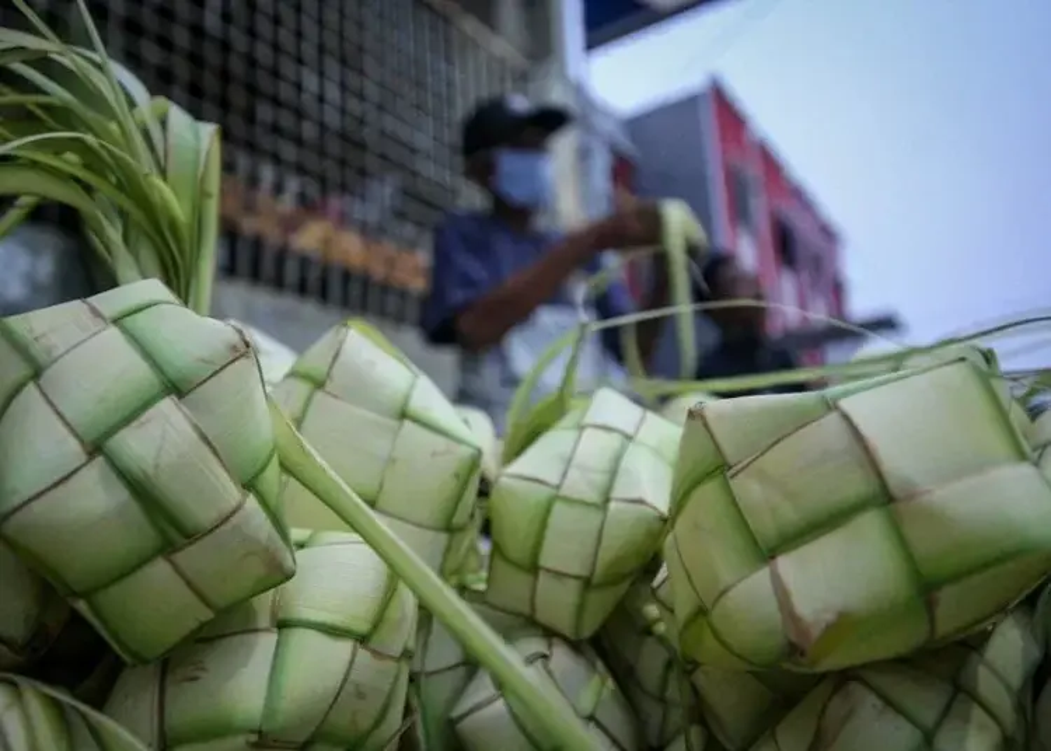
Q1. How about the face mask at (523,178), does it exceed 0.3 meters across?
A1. no

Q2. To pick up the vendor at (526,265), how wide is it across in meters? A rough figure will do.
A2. 0.5 meters

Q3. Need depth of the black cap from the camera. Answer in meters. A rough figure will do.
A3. 3.2 meters

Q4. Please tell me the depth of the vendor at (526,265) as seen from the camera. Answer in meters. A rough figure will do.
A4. 3.1 meters

